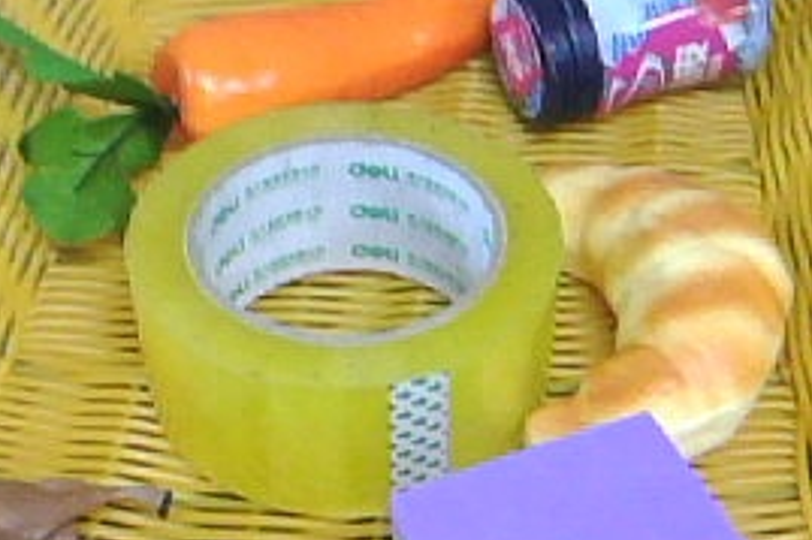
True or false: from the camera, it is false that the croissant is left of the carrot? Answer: True
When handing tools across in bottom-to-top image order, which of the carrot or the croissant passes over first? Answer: The croissant
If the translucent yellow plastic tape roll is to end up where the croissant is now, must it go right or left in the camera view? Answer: Right
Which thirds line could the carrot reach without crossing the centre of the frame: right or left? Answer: Left
